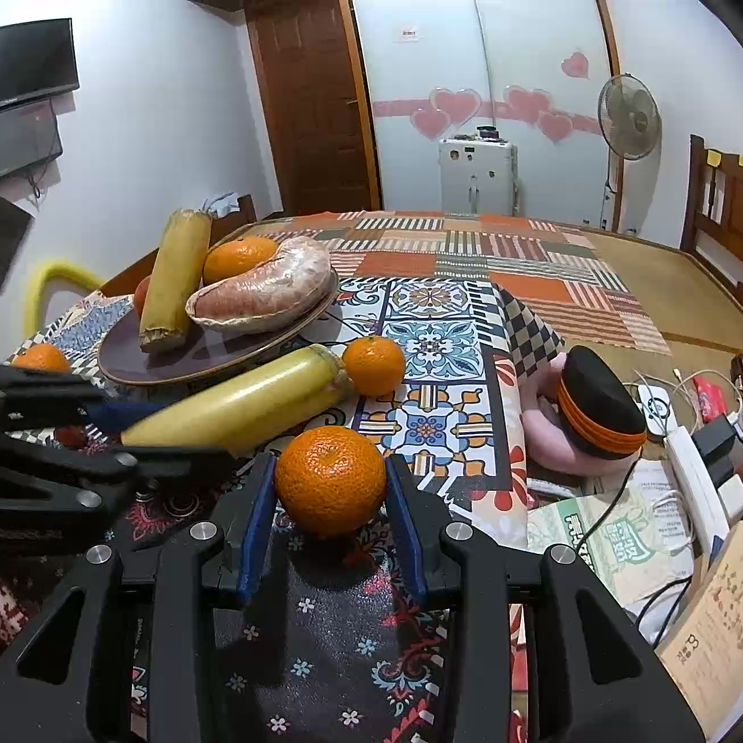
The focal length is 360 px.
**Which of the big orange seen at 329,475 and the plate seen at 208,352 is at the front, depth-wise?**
The big orange is closest.

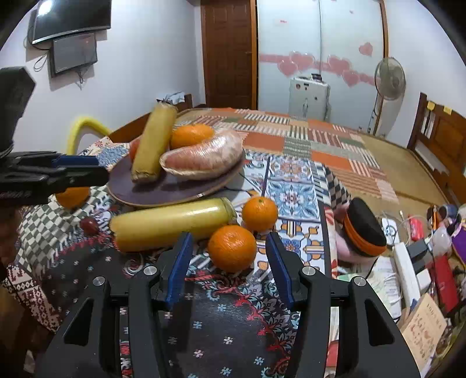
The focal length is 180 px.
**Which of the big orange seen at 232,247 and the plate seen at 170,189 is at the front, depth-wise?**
The big orange is closest.

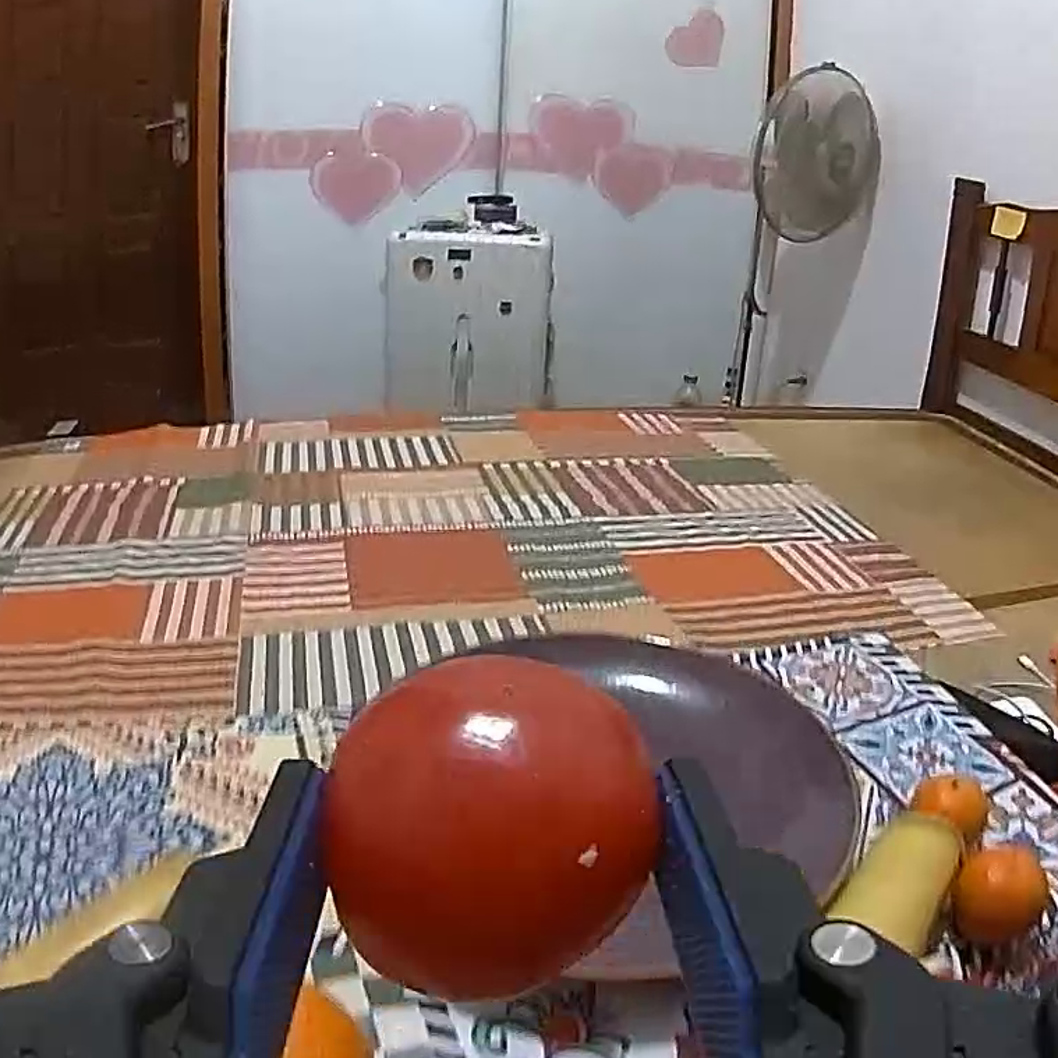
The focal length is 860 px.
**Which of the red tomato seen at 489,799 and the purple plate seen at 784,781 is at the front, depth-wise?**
The red tomato is closest.

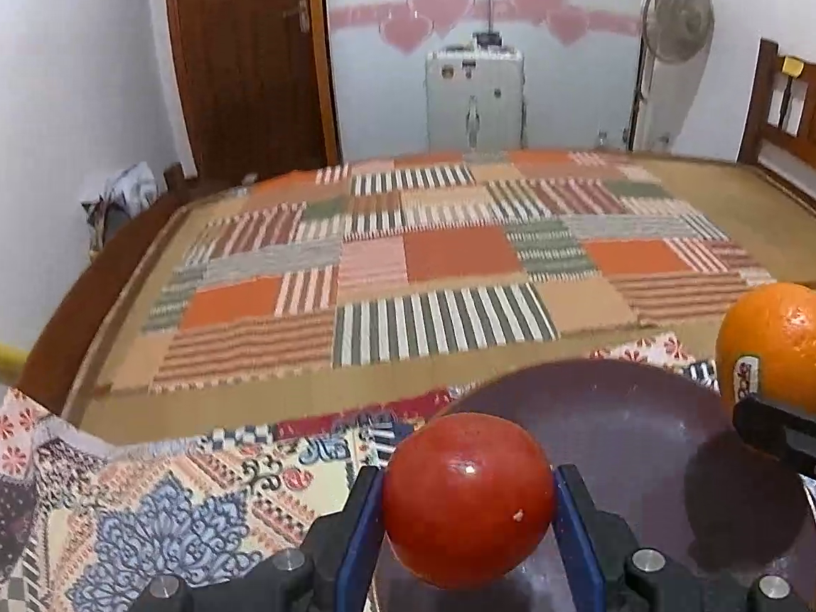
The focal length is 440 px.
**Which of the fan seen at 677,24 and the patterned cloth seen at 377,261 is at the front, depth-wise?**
The patterned cloth is closest.

